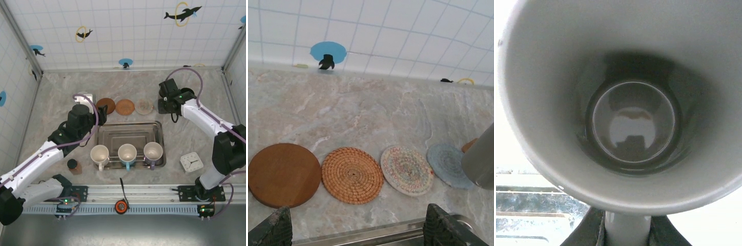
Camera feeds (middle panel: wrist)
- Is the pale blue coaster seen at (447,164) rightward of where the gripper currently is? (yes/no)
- Yes
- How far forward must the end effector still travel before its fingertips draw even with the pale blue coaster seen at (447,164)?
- 0.308 metres forward.
